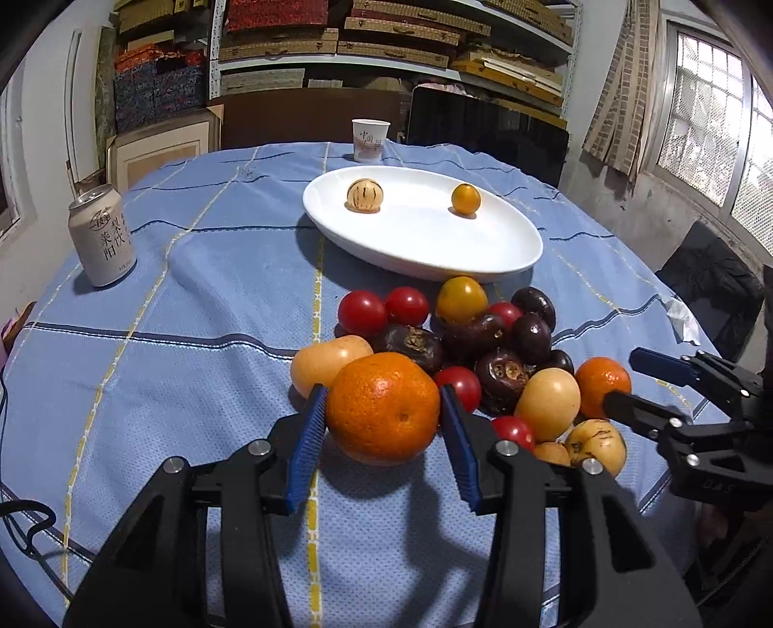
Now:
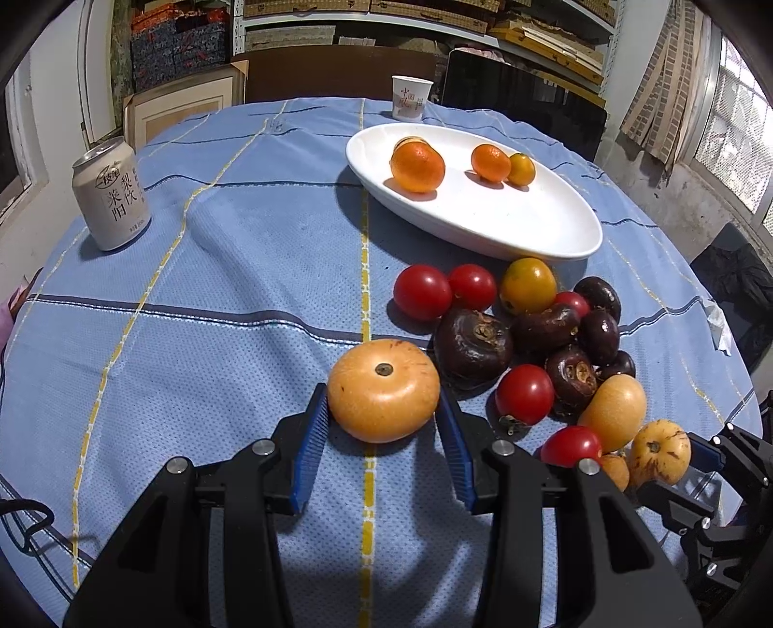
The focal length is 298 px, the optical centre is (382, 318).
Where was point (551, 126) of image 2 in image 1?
[517, 153]
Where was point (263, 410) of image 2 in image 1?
[229, 412]
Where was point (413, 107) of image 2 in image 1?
[372, 148]
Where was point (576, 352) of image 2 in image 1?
[505, 354]
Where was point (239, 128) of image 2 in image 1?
[213, 176]
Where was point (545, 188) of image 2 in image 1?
[491, 213]
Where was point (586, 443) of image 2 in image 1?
[514, 431]
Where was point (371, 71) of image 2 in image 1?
[338, 113]
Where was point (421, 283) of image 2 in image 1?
[359, 306]
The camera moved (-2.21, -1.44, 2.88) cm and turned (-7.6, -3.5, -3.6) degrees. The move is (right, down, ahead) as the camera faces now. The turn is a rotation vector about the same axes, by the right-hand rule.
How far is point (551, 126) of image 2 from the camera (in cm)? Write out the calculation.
In image 1: (517, 153)
Lens distortion: too large to triangulate
Estimated depth ≈ 112.3 cm
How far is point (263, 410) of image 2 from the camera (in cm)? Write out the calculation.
In image 1: (229, 412)
Lens distortion: too large to triangulate
Estimated depth ≈ 12.3 cm
